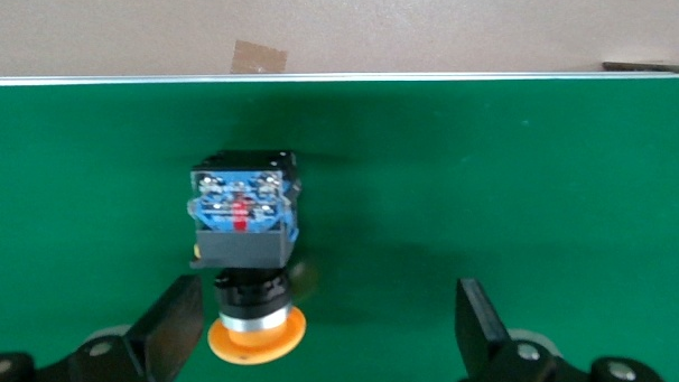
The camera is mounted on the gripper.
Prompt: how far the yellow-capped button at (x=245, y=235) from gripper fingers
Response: 3.9 cm

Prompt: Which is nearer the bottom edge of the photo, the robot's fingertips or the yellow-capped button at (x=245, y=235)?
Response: the robot's fingertips

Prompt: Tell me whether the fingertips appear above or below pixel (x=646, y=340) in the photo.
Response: above

